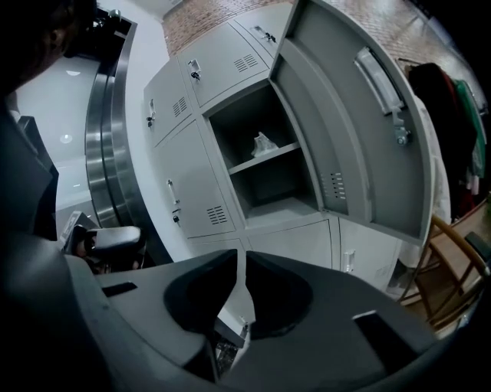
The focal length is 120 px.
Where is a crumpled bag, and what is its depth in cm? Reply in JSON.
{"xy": [263, 142], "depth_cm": 38.4}
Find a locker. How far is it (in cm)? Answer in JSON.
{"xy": [230, 127], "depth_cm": 55.5}
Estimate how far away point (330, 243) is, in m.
0.305
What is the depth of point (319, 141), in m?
0.225
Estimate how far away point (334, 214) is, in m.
0.242
